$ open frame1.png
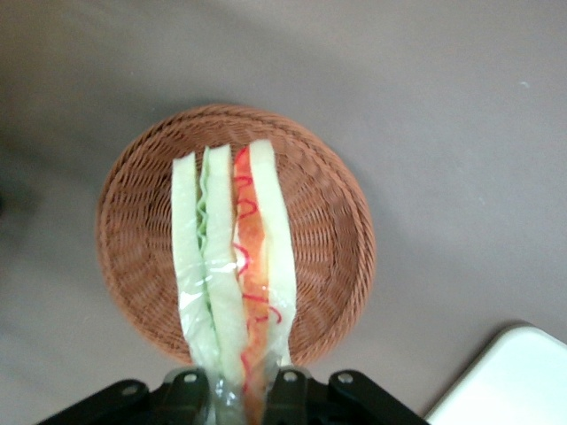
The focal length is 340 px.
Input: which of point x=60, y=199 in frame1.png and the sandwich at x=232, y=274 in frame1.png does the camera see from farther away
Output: I'd go with point x=60, y=199 in frame1.png.
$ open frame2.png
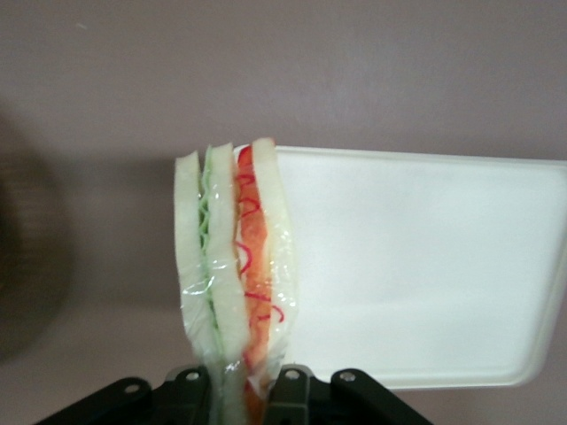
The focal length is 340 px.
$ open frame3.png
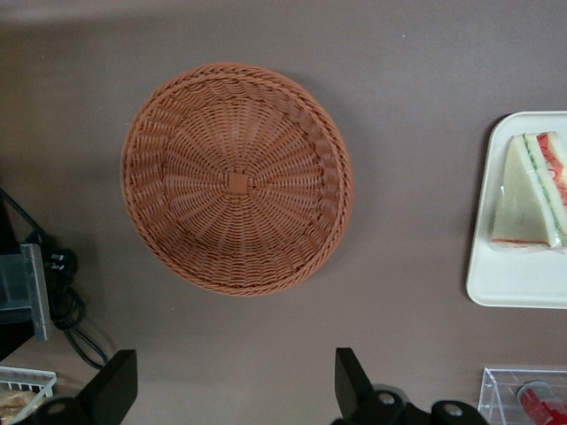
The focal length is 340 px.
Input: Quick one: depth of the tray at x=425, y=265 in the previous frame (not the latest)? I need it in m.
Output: It's roughly 0.360 metres from the lens.
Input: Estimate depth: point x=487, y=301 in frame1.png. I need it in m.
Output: I'd say 0.395 metres.
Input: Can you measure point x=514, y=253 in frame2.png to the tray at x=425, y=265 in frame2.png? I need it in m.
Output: About 0.099 metres, straight-line.
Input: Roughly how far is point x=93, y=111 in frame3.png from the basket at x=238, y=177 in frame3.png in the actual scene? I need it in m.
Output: Around 0.222 metres.
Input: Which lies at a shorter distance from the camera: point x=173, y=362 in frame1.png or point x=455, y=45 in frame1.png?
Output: Point x=455, y=45 in frame1.png is the nearer one.
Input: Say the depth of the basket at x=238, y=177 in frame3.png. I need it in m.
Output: Looks like 0.459 metres.
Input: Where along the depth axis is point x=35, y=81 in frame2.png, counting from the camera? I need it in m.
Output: I'd estimate 0.286 metres.
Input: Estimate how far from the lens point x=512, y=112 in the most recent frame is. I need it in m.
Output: It's roughly 0.420 metres from the lens.
